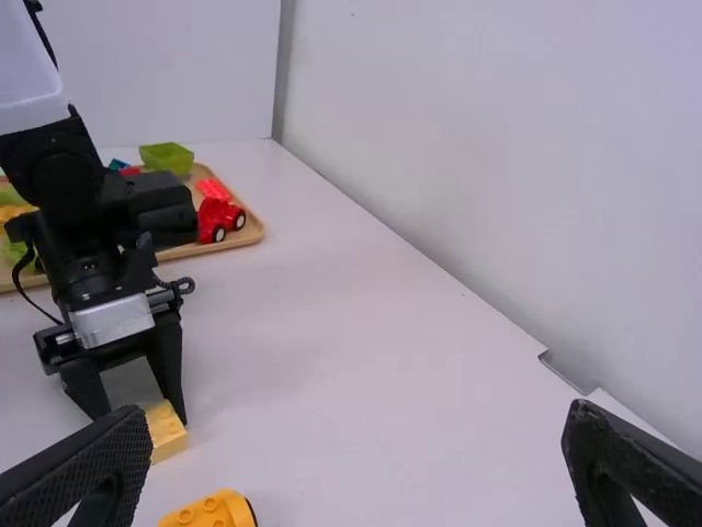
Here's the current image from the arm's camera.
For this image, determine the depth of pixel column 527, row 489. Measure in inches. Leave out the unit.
14
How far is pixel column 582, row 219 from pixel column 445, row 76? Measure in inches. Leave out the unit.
11
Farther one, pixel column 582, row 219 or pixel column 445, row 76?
pixel column 445, row 76
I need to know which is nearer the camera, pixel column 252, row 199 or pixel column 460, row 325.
pixel column 460, row 325
